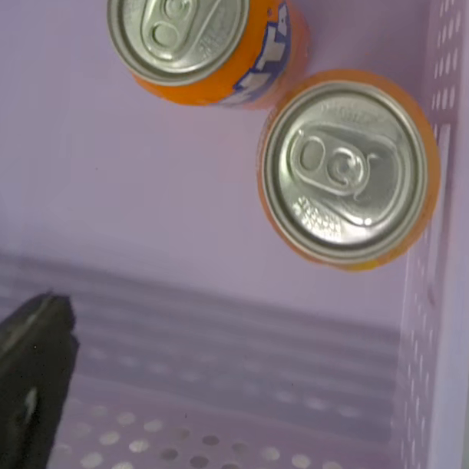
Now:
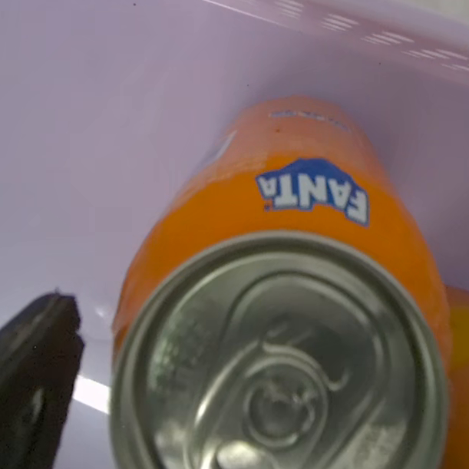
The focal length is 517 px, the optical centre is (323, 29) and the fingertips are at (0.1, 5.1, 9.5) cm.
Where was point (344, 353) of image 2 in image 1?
out of view
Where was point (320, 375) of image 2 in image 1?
out of view
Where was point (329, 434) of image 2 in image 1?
[198, 12]
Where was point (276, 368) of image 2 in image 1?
out of view
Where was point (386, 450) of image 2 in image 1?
[225, 16]
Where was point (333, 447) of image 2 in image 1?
[200, 17]
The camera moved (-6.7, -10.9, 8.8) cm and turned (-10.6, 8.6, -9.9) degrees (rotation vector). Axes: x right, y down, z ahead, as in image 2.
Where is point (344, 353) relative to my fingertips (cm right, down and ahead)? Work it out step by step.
Match in image 1: out of view, so can't triangulate
Estimated depth ≈ 8.3 cm
Right of the camera ≈ 0.3 cm
Down from the camera ≈ 4.9 cm
Offset = (right, down, depth) - fingertips = (0.3, 4.9, 8.3) - (0.1, 5.1, 9.5) = (0.2, -0.2, -1.2) cm
Between the fingers? yes
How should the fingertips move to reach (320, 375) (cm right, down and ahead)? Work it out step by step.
Match in image 1: out of view, so can't triangulate
Estimated depth ≈ 8.3 cm
Right of the camera ≈ 0.0 cm
Down from the camera ≈ 5.2 cm
Offset = (right, down, depth) - fingertips = (0.0, 5.2, 8.3) - (0.1, 5.1, 9.5) = (-0.1, 0.1, -1.2) cm
Between the fingers? yes
